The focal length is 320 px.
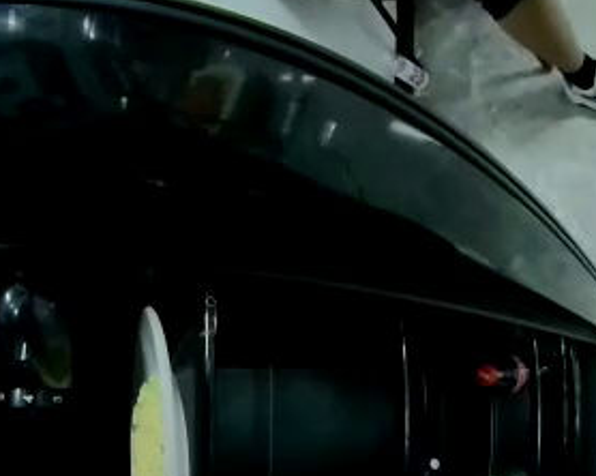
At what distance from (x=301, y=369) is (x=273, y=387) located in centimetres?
5.4

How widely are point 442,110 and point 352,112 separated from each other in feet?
4.074

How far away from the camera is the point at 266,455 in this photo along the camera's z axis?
0.377m

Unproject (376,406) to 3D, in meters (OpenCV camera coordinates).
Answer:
(0.149, 0.275, 0.526)

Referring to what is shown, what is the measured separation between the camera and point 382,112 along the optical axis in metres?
0.103

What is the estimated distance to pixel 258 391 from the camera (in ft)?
1.329

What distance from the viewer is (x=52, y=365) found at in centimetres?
10.7

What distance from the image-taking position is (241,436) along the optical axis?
0.366 metres

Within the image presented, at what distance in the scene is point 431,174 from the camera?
13.1 centimetres

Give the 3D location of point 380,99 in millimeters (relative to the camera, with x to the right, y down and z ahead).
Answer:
(25, -41, 102)

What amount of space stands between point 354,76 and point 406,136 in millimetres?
27

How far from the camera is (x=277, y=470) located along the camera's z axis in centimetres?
37.7

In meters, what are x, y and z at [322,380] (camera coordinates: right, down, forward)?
(0.046, 0.211, 0.475)

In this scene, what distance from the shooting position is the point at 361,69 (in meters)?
0.100

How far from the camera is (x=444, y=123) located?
12.4 centimetres
